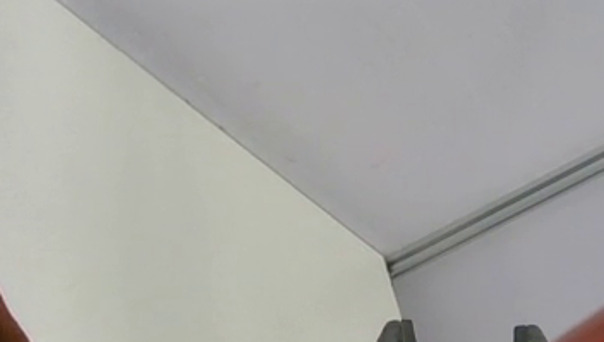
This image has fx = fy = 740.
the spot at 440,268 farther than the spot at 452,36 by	0.282 metres
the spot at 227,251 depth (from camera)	0.698 metres
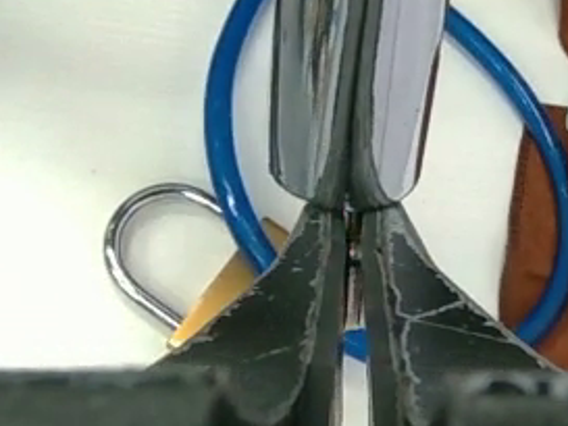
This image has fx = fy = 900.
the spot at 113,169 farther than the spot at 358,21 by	0.272 metres
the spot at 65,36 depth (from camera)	0.410 metres
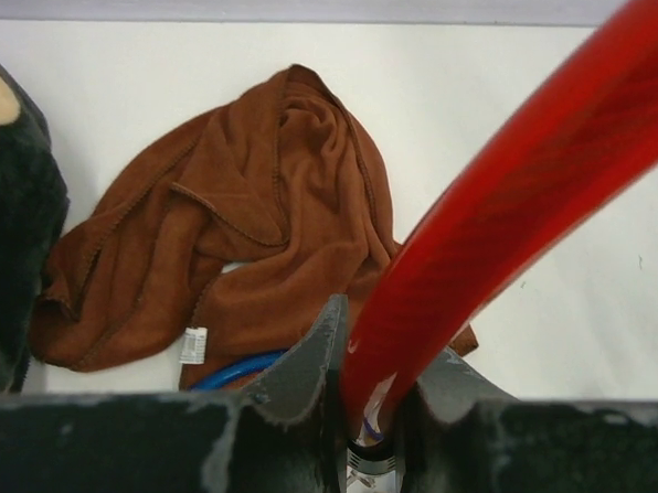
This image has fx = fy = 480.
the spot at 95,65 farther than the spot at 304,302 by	0.148 metres
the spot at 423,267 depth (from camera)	0.059 metres
